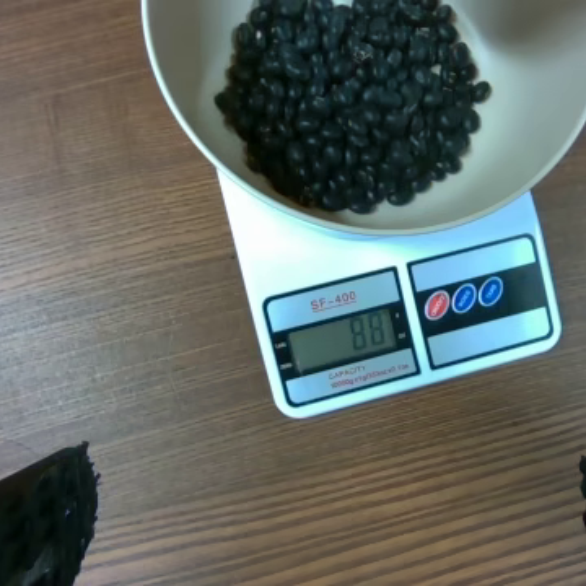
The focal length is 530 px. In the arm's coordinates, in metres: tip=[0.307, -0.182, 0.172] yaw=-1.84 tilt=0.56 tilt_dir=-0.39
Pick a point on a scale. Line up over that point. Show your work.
Scale: at (393, 314)
Where the gripper would land: (325, 397)
Offset right in the picture: about 0.033 m
Offset up in the picture: about 0.040 m
Picture right, in the arm's axes = (cos(yaw), sin(yaw)) = (cos(-1.84), sin(-1.84)) = (-0.266, -0.964)
Picture up, in the arm's axes = (-sin(yaw), cos(yaw)) = (0.964, -0.266)
Move = offset right * picture right + offset up * picture up = 0.033 * (-0.266, -0.964) + 0.040 * (0.964, -0.266) = (0.030, -0.042) m
Target = tip + move = (0.307, -0.182) + (0.030, -0.042) = (0.337, -0.224) m
Length of the move = sqrt(0.030^2 + (-0.042)^2) = 0.052 m
Lined up to begin with (within 0.02 m)? 0.052 >= 0.02, so no
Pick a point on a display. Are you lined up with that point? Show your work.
Display: at (342, 341)
Where the gripper would land: (325, 397)
Offset right in the picture: about 0.008 m
Offset up in the picture: about 0.027 m
Picture right, in the arm's axes = (cos(yaw), sin(yaw)) = (cos(-1.84), sin(-1.84)) = (-0.266, -0.964)
Picture up, in the arm's axes = (-sin(yaw), cos(yaw)) = (0.964, -0.266)
Move = offset right * picture right + offset up * picture up = 0.008 * (-0.266, -0.964) + 0.027 * (0.964, -0.266) = (0.024, -0.015) m
Target = tip + move = (0.307, -0.182) + (0.024, -0.015) = (0.331, -0.197) m
Length of the move = sqrt(0.024^2 + (-0.015)^2) = 0.028 m
Lined up (within 0.02 m)? 0.028 >= 0.02, so no
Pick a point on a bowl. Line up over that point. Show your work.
Bowl: at (537, 39)
Where the gripper would land: (325, 397)
Offset right in the picture: about 0.087 m
Offset up in the picture: about 0.157 m
Picture right, in the arm's axes = (cos(yaw), sin(yaw)) = (cos(-1.84), sin(-1.84)) = (-0.266, -0.964)
Picture up, in the arm's axes = (-sin(yaw), cos(yaw)) = (0.964, -0.266)
Move = offset right * picture right + offset up * picture up = 0.087 * (-0.266, -0.964) + 0.157 * (0.964, -0.266) = (0.128, -0.126) m
Target = tip + move = (0.307, -0.182) + (0.128, -0.126) = (0.435, -0.308) m
Length of the move = sqrt(0.128^2 + (-0.126)^2) = 0.180 m
Lined up to begin with (within 0.02 m)? 0.180 >= 0.02, so no
